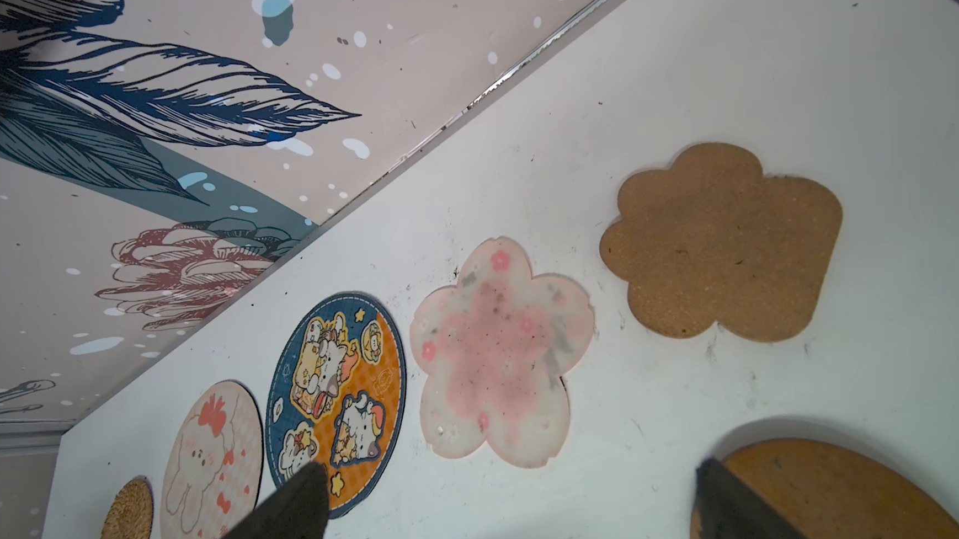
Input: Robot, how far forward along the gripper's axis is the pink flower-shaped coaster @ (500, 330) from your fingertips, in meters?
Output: 0.167
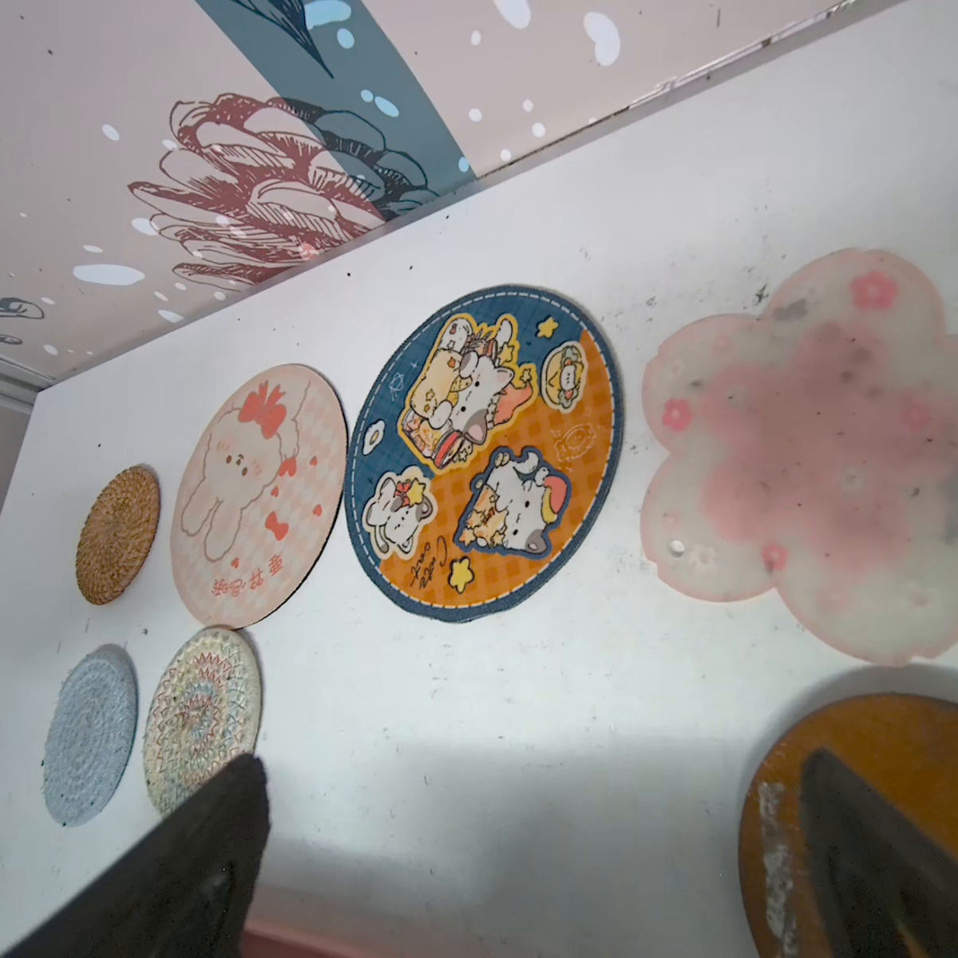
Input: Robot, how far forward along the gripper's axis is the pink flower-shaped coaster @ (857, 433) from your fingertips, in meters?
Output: 0.134
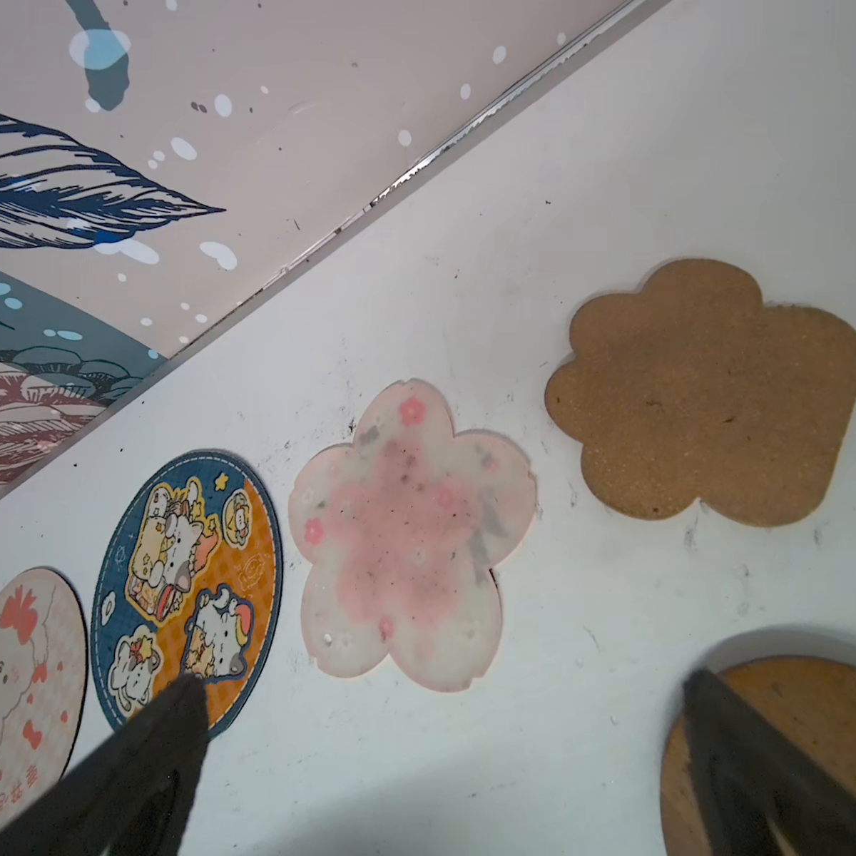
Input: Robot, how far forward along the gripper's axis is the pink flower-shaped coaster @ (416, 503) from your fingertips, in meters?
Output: 0.157
